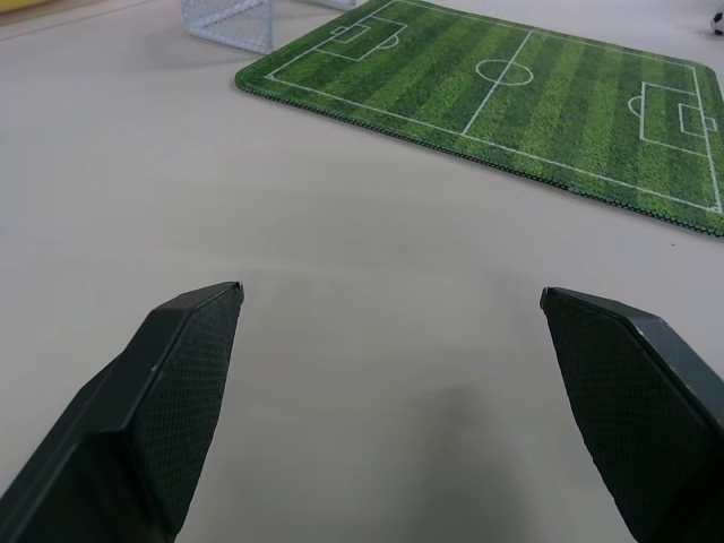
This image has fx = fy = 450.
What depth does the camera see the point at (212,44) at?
Approximately 10 in
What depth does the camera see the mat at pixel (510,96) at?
Approximately 9 in
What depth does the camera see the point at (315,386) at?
Approximately 4 in
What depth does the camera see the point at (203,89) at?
Approximately 8 in
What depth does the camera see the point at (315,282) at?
Approximately 5 in
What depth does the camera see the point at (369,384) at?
Approximately 4 in
